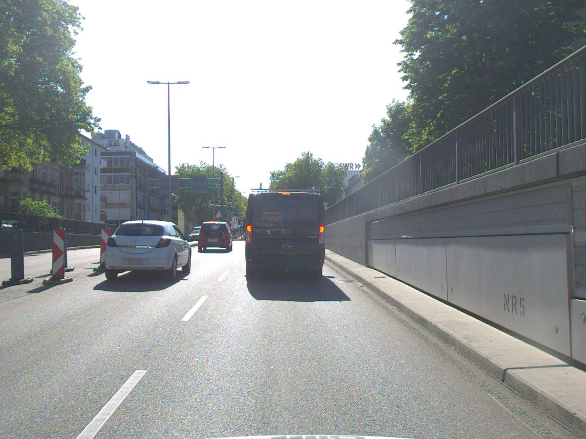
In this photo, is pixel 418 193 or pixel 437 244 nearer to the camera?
pixel 437 244

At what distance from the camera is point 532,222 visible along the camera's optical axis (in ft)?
22.0

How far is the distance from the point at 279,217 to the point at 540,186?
8.57 metres

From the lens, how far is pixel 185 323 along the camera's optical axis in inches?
342

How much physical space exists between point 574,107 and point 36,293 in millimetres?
10085

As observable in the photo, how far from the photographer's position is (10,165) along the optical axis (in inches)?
2305

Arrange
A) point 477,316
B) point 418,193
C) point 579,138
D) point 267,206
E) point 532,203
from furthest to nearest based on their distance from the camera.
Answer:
point 267,206, point 418,193, point 477,316, point 532,203, point 579,138

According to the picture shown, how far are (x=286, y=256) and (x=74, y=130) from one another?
32.9m

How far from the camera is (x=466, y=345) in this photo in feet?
23.0

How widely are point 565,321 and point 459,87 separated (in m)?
23.4

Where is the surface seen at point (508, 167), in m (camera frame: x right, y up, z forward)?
(2.90, 0.66, 7.97)

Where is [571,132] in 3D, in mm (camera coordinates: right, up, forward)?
(2969, 889, 6327)

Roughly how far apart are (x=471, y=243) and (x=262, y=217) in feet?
22.1

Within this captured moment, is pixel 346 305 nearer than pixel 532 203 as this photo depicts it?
No

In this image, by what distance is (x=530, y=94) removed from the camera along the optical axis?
23.9 ft

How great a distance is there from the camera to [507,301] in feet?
24.1

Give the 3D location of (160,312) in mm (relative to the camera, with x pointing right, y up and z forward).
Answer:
(-2151, -1449, 9603)

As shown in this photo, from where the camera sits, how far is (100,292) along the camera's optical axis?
12.1 m

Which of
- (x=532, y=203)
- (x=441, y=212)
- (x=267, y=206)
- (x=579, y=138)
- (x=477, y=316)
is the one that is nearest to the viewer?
(x=579, y=138)

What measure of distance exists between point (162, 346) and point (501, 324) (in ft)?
14.3

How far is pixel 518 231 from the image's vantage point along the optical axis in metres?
7.09

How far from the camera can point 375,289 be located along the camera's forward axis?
1307cm

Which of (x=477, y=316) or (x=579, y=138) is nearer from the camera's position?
(x=579, y=138)
